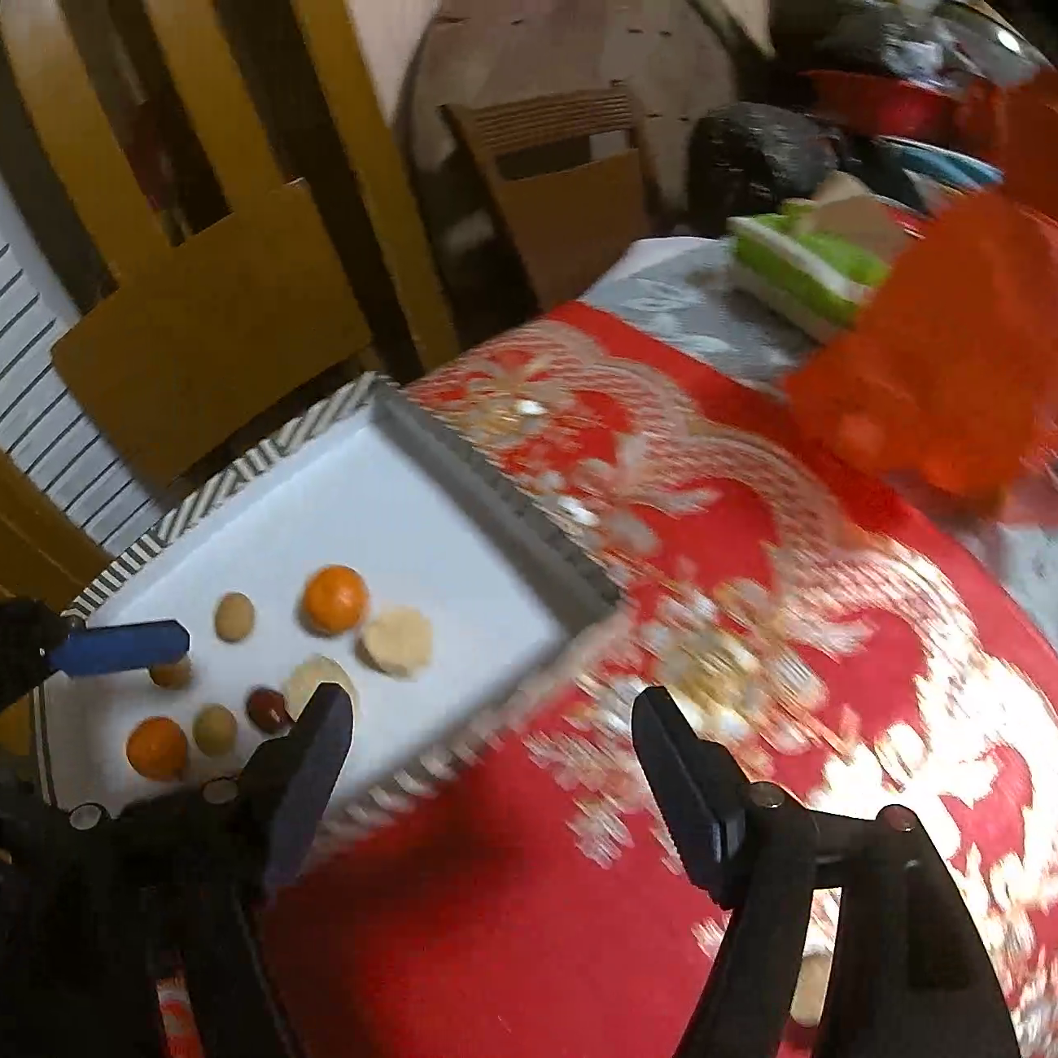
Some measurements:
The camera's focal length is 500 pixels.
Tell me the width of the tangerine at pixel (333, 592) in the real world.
roughly 3.2 cm
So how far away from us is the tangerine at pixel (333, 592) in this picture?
roughly 22.3 cm
